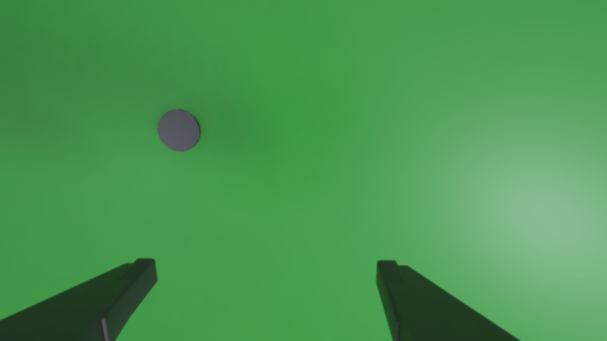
The coin is the target. How far do I shift sideways and vertically to align in cm? Use a full sentence.
To point right at the coin, I need to shift 4.9 centimetres to the left and 3.7 centimetres up.
In the camera's picture, would you move the gripper up or down to point at pixel (603, 4)? Use a full sentence.
In the gripper's camera frame, the direction toward pixel (603, 4) is up.
Give the sideways, vertical and forward/back distances from the fingertips to pixel (1, 69). Answer in cm. Use a full sentence.
In gripper coordinates, the offset from the fingertips to pixel (1, 69) is 13.1 centimetres to the left, 6.5 centimetres up and 6.4 centimetres forward.
Is pixel (60, 82) inside 33 centimetres of the manipulator's finger tips?
Yes
what's the side-to-side gap from the fingers to pixel (603, 4)
Answer in cm. Use a full sentence.
The side-to-side move that centers the gripper on pixel (603, 4) is 14.0 centimetres to the right.
Robot self-check: advance 3 centimetres in gripper direction; still short of the coin?
Yes
